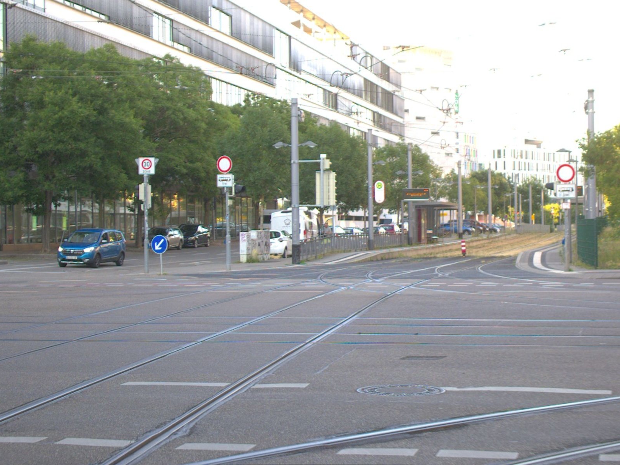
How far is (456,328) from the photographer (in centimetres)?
2098

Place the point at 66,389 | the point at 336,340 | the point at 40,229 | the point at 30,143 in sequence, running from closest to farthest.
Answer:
the point at 66,389
the point at 336,340
the point at 30,143
the point at 40,229

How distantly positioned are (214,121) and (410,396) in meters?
65.4

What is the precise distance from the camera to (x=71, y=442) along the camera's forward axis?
380 inches

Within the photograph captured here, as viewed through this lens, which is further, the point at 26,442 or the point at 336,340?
the point at 336,340

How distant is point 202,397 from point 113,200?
194 ft

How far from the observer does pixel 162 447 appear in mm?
9480

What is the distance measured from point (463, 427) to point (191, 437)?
6.88 ft

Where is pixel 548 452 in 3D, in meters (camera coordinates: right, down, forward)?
(1.65, 1.51, 9.21)

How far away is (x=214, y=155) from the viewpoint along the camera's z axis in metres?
77.4

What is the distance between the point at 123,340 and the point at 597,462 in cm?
1062

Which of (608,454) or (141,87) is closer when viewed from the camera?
(608,454)

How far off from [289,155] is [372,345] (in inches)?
1811

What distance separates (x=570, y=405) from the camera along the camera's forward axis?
38.1 ft

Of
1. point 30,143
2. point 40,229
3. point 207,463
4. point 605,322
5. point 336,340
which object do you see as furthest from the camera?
point 40,229

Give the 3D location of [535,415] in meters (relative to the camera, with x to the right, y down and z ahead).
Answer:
(1.89, 1.52, 11.12)

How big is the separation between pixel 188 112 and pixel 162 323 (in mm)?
53434

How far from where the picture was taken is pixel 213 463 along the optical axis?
8.86 m

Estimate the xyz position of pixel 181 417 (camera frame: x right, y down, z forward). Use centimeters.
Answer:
(-105, 150, 1085)

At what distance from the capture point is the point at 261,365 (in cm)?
1518

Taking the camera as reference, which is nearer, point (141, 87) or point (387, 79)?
point (387, 79)

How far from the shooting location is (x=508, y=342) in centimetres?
1820

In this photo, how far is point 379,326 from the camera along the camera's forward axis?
21485 millimetres
